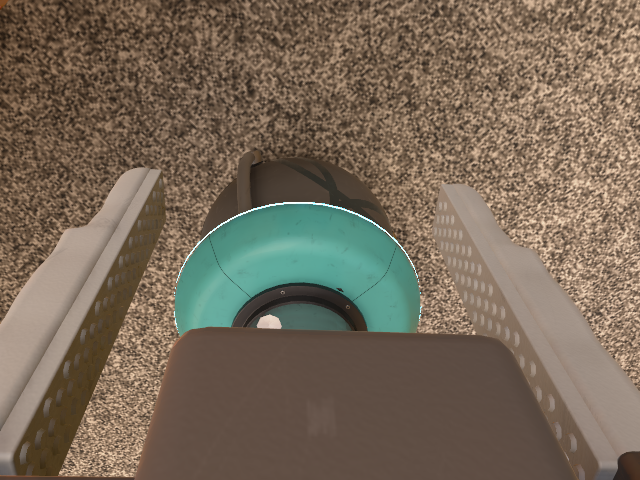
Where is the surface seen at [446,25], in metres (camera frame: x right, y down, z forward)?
(0.218, -0.370, 0.966)

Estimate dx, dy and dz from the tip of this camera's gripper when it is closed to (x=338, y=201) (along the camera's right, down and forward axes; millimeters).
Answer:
(33, -47, 683)

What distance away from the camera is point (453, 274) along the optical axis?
0.149 m

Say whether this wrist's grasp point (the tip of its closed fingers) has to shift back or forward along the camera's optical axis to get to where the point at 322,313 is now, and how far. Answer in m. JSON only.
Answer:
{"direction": "forward", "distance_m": 0.551}

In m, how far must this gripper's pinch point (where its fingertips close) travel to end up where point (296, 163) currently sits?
0.744

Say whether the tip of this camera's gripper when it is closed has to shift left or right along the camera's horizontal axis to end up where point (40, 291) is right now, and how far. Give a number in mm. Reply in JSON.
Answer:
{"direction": "left", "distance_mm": 47}

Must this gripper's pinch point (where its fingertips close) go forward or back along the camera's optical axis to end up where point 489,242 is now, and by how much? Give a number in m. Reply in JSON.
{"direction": "back", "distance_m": 0.033}

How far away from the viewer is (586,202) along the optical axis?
1.149 m

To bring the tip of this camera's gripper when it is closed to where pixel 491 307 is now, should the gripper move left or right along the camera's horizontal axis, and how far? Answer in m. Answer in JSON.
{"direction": "right", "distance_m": 0.042}

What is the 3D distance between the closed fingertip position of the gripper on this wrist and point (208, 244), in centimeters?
60.3

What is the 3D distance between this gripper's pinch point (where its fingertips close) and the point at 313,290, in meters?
0.571

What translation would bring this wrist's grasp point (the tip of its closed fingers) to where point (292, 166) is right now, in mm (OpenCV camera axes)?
(-39, -105, 723)

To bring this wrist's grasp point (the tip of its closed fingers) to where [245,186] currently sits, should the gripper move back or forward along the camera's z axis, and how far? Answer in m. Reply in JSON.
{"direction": "forward", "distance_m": 0.657}

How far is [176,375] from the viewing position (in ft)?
0.147

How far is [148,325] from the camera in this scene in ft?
4.119

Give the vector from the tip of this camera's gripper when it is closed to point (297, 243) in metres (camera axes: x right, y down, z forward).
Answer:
(-0.024, 0.016, 0.547)

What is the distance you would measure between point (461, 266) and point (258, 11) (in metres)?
0.898

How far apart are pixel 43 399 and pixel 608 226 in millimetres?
1275

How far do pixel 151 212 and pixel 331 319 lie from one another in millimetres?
584

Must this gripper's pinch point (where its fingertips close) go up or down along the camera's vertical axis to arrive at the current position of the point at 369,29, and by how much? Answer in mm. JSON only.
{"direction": "up", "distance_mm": 351}
